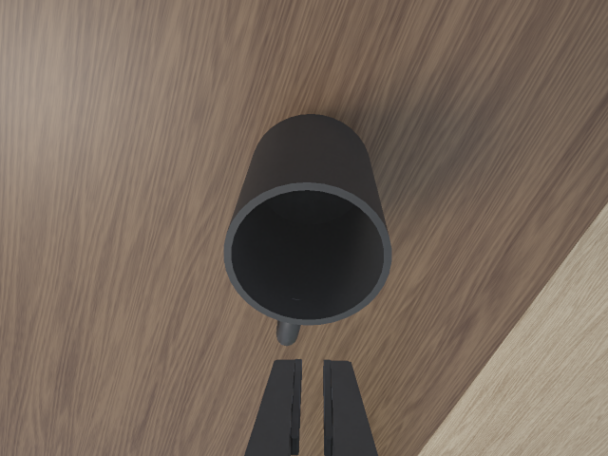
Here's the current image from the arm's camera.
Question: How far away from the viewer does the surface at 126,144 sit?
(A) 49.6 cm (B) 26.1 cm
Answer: B

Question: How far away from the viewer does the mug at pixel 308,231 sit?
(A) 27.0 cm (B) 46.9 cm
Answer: A

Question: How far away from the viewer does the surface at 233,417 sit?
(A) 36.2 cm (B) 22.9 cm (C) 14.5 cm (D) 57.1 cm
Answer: A

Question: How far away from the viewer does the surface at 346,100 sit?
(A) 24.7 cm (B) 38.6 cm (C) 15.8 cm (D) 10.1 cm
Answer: A

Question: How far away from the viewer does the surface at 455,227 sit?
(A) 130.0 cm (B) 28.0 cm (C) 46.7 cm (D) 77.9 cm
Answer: B

